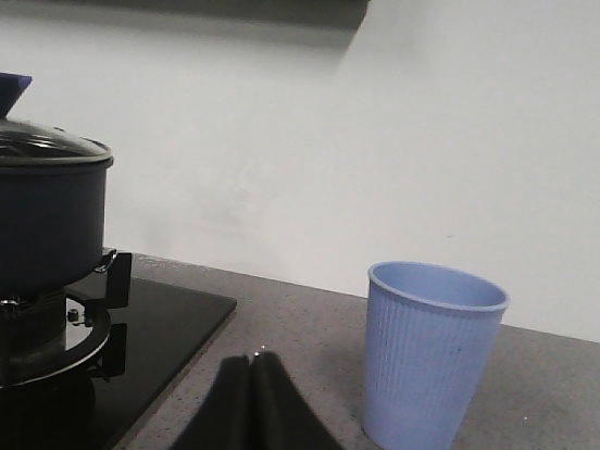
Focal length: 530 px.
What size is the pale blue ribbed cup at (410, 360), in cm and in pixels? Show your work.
Actual span ~ 12.2 cm
Edges: (379, 446), (445, 268)
Span in pixels = sqrt((445 - 379)**2 + (446 - 268)**2) = 190 px
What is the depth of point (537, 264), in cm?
56.2
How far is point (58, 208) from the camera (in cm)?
33.2
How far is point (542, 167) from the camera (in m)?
0.539
